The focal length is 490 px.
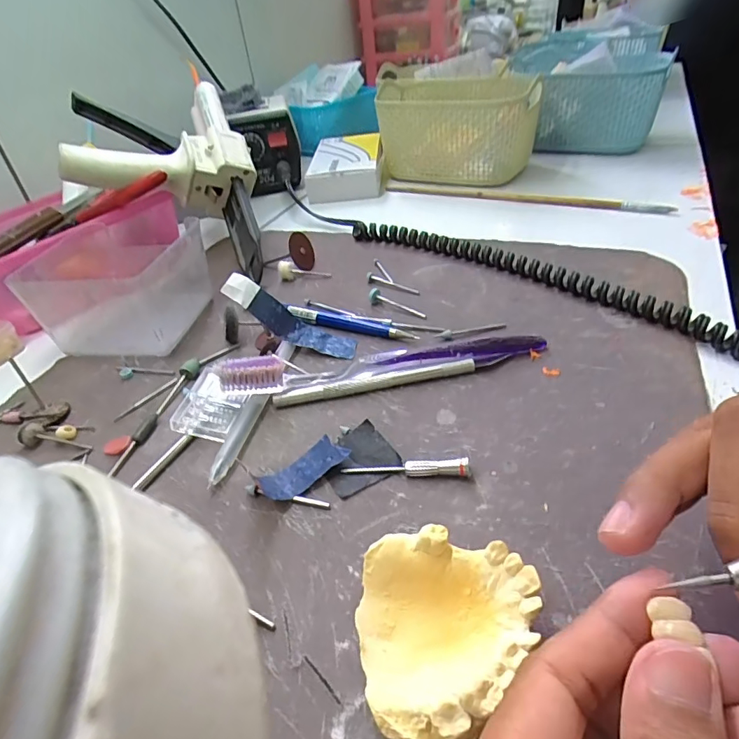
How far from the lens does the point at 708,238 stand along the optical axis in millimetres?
387

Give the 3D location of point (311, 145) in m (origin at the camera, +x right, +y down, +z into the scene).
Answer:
(-0.079, -0.300, 0.657)

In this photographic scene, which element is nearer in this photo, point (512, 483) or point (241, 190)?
point (512, 483)

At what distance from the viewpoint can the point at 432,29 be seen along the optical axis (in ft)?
2.898

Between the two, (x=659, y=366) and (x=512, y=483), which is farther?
(x=659, y=366)

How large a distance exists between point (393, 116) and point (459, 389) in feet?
1.166

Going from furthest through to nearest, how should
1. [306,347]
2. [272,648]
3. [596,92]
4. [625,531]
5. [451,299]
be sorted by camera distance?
[596,92], [451,299], [306,347], [272,648], [625,531]

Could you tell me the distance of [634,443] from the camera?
230mm

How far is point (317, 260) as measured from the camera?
1.363 feet

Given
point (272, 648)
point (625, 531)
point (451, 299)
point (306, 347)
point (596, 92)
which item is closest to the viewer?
point (625, 531)

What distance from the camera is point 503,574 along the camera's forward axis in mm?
168

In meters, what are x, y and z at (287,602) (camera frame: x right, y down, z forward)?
(-0.032, 0.090, 0.187)

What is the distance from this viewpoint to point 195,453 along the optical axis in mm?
254

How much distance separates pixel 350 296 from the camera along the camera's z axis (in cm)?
36.4

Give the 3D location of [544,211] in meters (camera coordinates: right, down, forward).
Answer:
(0.170, -0.152, 0.474)

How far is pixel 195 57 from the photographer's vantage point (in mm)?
588

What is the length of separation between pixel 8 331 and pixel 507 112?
0.454 m

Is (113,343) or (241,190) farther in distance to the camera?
(241,190)

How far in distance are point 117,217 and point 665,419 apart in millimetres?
403

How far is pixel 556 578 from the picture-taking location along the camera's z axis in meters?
0.184

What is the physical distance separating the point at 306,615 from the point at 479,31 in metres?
1.301

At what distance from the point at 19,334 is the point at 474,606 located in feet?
1.219

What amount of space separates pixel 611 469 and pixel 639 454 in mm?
17
